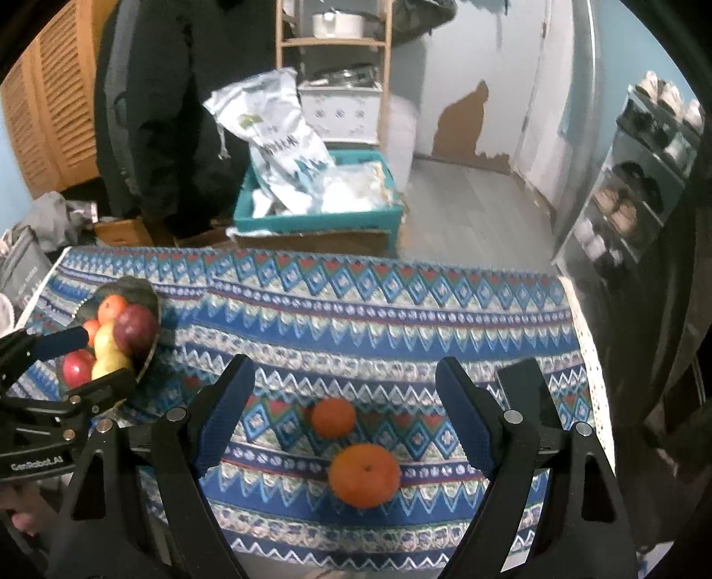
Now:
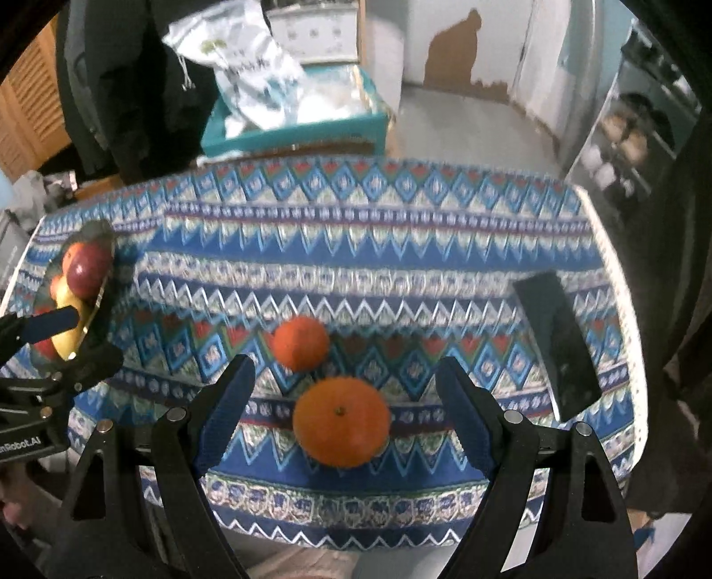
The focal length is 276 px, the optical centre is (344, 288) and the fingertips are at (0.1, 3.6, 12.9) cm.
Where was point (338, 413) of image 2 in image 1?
[365, 469]
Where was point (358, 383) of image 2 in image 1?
[375, 447]
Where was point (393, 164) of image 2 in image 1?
[408, 267]
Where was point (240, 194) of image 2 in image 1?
[277, 283]
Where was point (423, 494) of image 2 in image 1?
[423, 528]
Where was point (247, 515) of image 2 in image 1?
[285, 545]
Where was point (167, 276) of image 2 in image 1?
[214, 350]
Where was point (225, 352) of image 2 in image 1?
[268, 420]
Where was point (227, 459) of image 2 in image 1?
[267, 501]
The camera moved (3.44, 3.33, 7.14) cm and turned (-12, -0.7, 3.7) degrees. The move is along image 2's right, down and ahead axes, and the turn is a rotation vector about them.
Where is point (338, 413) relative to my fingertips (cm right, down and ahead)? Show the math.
Match in image 1: (365, 469)
Lens distortion: too large to triangulate
Depth ≈ 15.7 cm
Right of the camera ≈ -0.4 cm
Down from the camera ≈ 7.7 cm
Offset = (right, down, depth) - fingertips = (-0.4, 7.7, 15.7) - (0.1, 3.6, 12.9) = (-0.5, 4.1, 2.8) cm
Would the fingertips close on that exact spot? no
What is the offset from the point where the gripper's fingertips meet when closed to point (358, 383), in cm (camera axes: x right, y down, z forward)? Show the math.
Match in image 1: (375, 447)
Lens distortion: too large to triangulate
Depth ≈ 18.0 cm
Right of the camera ≈ 1.0 cm
Down from the camera ≈ 6.5 cm
Offset = (right, down, depth) - fingertips = (1.0, 6.5, 18.0) - (0.1, 3.6, 12.9) = (0.9, 2.9, 5.1) cm
Would the fingertips close on that exact spot? no
